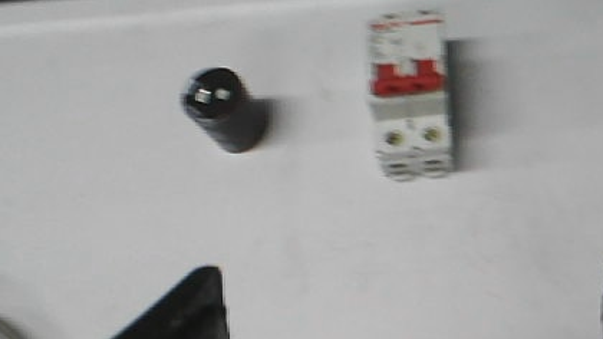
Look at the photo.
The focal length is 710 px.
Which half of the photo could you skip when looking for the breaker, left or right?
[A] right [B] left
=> [B] left
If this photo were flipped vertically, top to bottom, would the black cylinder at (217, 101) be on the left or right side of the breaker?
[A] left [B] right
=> [A] left
